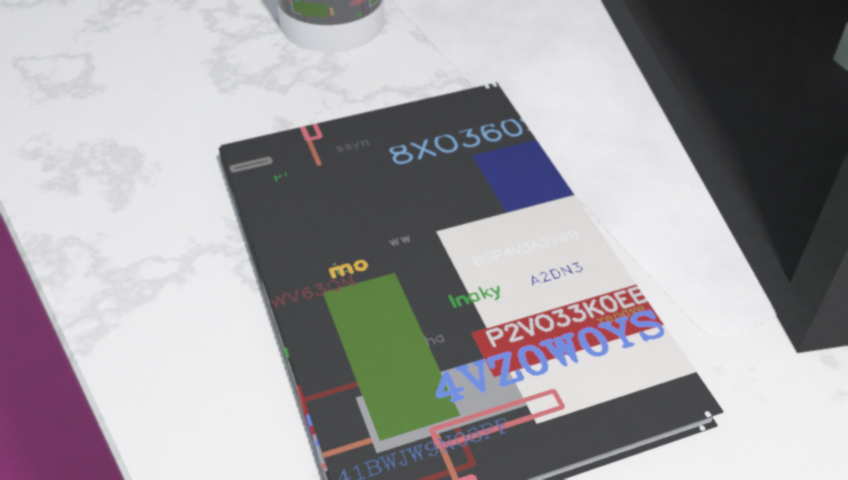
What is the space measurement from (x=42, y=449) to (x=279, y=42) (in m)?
0.799

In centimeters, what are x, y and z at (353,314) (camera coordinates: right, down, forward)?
(-2.5, 2.6, 32.6)

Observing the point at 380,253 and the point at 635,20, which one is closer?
the point at 380,253

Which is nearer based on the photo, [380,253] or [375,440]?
[375,440]

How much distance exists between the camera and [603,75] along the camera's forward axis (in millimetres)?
436

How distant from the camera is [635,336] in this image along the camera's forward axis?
0.320 m

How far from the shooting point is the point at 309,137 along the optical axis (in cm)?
39.1

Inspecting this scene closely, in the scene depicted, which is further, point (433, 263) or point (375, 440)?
point (433, 263)

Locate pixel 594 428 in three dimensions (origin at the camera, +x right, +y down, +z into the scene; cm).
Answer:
(5.4, 5.9, 29.5)

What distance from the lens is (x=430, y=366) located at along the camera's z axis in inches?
12.26

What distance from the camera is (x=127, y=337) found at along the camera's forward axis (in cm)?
33.1

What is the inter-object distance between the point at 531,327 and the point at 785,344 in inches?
3.57

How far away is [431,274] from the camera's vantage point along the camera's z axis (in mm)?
339

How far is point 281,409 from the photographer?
0.311m

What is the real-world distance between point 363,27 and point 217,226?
134 millimetres

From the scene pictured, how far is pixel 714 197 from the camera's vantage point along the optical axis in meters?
0.377

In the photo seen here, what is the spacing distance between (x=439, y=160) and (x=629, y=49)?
12.8 centimetres
